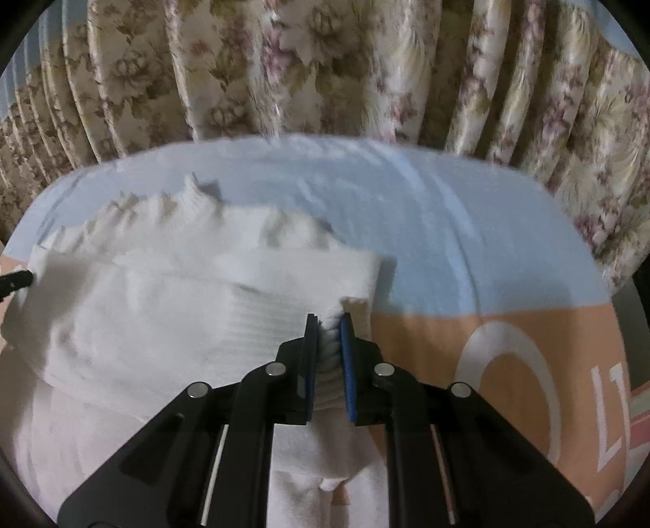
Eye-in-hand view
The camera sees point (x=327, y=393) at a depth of 11 centimeters.
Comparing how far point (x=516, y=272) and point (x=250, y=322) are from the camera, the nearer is point (x=250, y=322).
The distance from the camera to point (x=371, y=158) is 27 centimeters.
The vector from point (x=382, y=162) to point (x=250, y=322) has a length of 22 centimeters.
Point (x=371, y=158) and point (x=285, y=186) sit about 11 centimeters from each other.
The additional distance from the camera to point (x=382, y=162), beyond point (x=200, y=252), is 9 centimeters.
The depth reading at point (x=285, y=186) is 23 centimeters.
